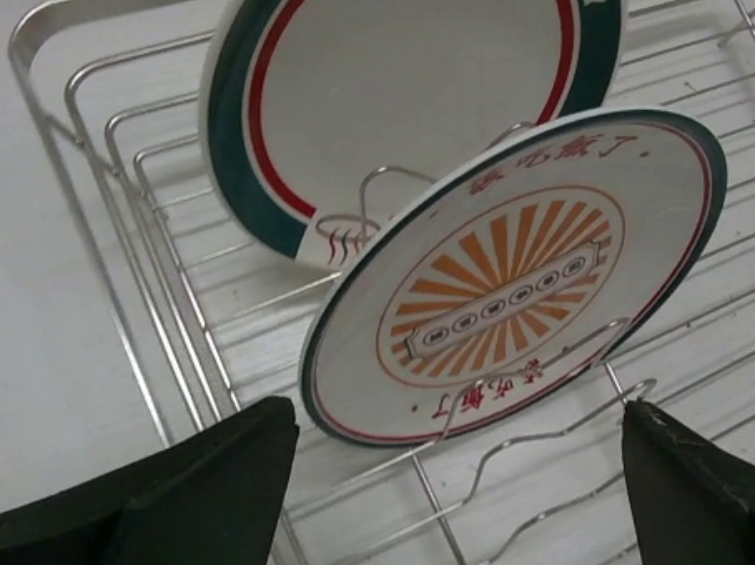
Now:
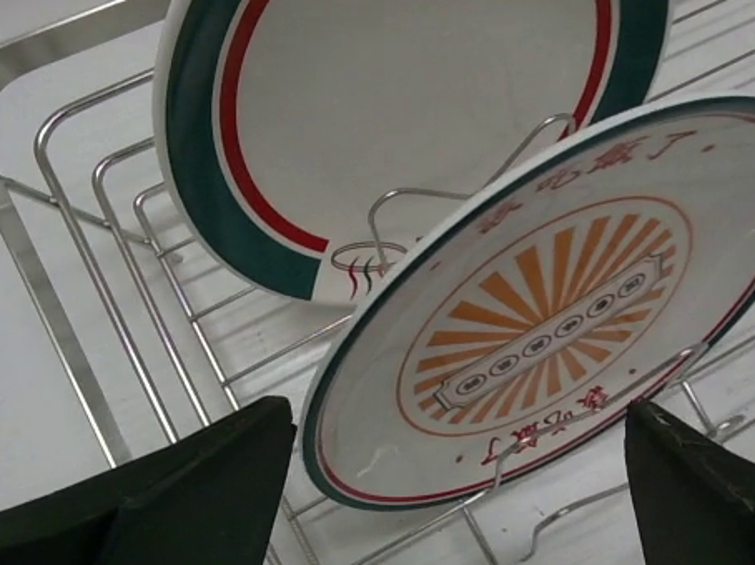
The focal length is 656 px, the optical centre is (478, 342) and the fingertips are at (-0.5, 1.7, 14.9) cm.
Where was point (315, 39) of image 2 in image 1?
[339, 31]
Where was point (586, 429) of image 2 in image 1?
[521, 398]
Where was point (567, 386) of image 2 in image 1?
[511, 355]
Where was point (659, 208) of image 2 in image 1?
[602, 201]
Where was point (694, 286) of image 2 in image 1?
[622, 277]
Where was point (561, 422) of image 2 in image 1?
[502, 389]
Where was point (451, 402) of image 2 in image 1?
[417, 351]
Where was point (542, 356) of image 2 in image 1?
[496, 320]
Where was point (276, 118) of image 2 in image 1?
[293, 94]
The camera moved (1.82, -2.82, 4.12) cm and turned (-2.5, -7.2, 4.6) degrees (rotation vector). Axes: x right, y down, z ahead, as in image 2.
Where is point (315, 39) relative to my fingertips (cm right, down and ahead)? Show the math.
Same point in image 1: (339, 31)
Lens distortion: small
Corrected for the turn = (339, 31) rotated by (2.5, 7.2, -4.6) degrees = (396, 11)
Disparity in x = 396 − 315 = 81 px
Pixels from centre = 396 − 478 = -82 px
Depth = (focal length × move right − pixels from centre × move ahead) / disparity = (656 × 1.82 − (-82) × 4.12) / 81 = (1193.92 − (-337.84)) / 81 = 1531.76 / 81 = 18.9 cm
Right of the camera = (x − centre x) × depth / focal length = (315 − 478) × 18.9 / 656 = -4.7 cm
Down from the camera = (y − centre y) × depth / focal length = (39 − 342) × 18.9 / 656 = -8.7 cm
Offset = (right, down, depth) − fingertips = (-4.7, -8.7, 18.9) − (-0.5, 1.7, 14.9) = (-4.2, -10.4, 4.0) cm
Between the fingers? no
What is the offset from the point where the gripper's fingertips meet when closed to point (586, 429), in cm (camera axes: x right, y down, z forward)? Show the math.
Same point in image 1: (521, 398)
Lens distortion: small
Corrected for the turn = (521, 398) rotated by (2.5, 7.2, -4.6) degrees = (608, 363)
Disparity in y = 363 − 429 = -66 px
Pixels from centre = 363 − 342 = 21 px
Depth = (focal length × move down − pixels from centre × move ahead) / disparity = (656 × (-2.82) − 21 × 4.12) / (-66) = (-1849.92 − 86.52) / (-66) = -1936.44 / (-66) = 29.3 cm
Right of the camera = (x − centre x) × depth / focal length = (586 − 478) × 29.3 / 656 = 4.8 cm
Down from the camera = (y − centre y) × depth / focal length = (429 − 342) × 29.3 / 656 = 3.9 cm
Offset = (right, down, depth) − fingertips = (4.8, 3.9, 29.3) − (-0.5, 1.7, 14.9) = (5.3, 2.2, 14.4) cm
Between the fingers? no
